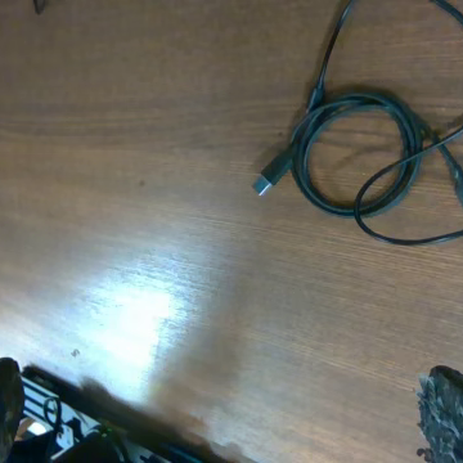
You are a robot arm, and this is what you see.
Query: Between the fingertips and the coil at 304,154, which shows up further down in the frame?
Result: the fingertips
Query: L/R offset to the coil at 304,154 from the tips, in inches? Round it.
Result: right: 2 inches
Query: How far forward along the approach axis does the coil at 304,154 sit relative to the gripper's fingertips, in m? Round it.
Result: 0.24 metres
